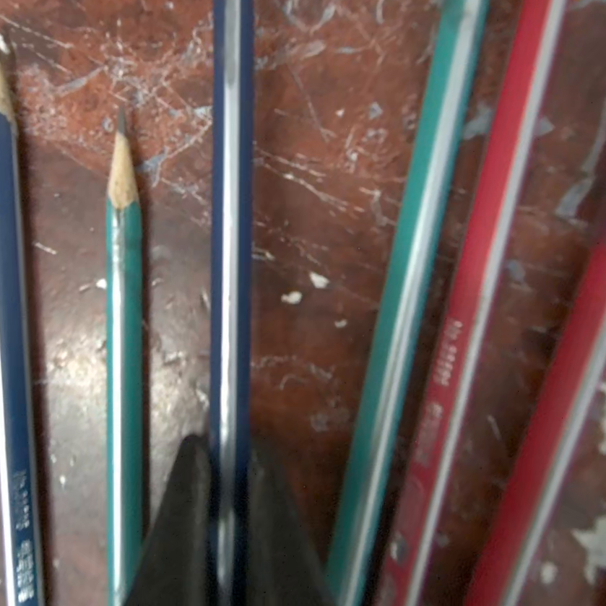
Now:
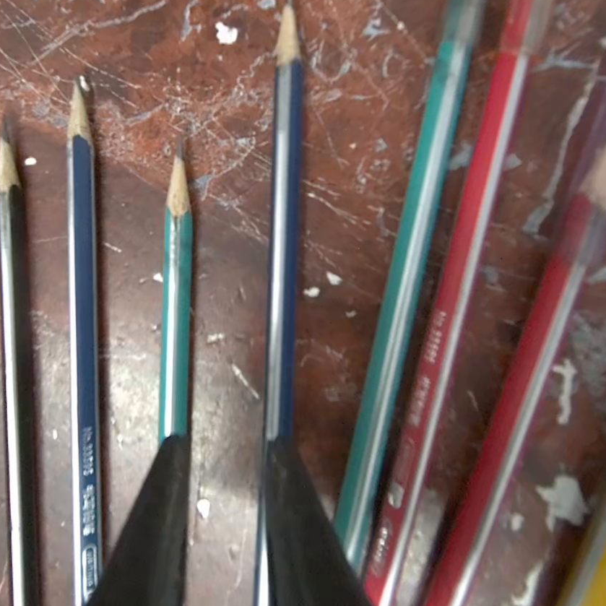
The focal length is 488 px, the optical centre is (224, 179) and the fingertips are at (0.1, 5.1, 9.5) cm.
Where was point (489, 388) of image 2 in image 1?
[514, 412]
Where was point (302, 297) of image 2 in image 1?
[279, 304]
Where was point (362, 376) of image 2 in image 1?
[355, 399]
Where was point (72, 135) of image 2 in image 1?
out of view
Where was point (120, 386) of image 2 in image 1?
[60, 417]
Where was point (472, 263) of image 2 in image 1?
[495, 258]
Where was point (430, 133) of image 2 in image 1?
[440, 92]
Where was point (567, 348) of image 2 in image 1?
out of view
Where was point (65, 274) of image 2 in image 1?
out of view
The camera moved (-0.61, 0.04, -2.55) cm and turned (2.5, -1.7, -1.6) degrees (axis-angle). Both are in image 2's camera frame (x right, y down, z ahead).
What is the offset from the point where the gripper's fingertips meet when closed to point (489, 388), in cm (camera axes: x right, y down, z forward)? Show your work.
In image 1: (514, 412)
Lens distortion: small
Corrected for the turn = (514, 412) rotated by (-2.5, 1.7, 1.6) degrees = (534, 452)
Disparity in y = 452 − 388 = 64 px
Pixels from centre = 452 − 179 = 273 px
Depth = (focal length × move down − pixels from centre × move ahead) / disparity = (488 × 0.04 − 273 × (-2.55)) / 64 = (19.52 − (-696.15)) / 64 = 715.67 / 64 = 11.2 cm
Right of the camera ≈ 6.1 cm
Down from the camera ≈ 4.5 cm
Offset = (right, down, depth) − fingertips = (6.1, 4.5, 11.2) − (0.1, 5.1, 9.5) = (6.0, -0.6, 1.7) cm
Is that point where the fingertips would close? no
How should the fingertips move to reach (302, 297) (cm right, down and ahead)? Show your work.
In image 1: (279, 304)
Lens distortion: small
Corrected for the turn = (279, 304) rotated by (-2.5, 1.7, 1.6) degrees = (291, 329)
Disparity in y = 329 − 297 = 32 px
Pixels from centre = 329 − 179 = 150 px
Depth = (focal length × move down − pixels from centre × move ahead) / disparity = (488 × 0.04 − 150 × (-2.55)) / 32 = (19.52 − (-382.5)) / 32 = 402.02 / 32 = 12.6 cm
Right of the camera ≈ 2.0 cm
Down from the camera ≈ 2.8 cm
Offset = (right, down, depth) − fingertips = (2.0, 2.8, 12.6) − (0.1, 5.1, 9.5) = (1.9, -2.3, 3.1) cm
Is that point where the fingertips would close? no
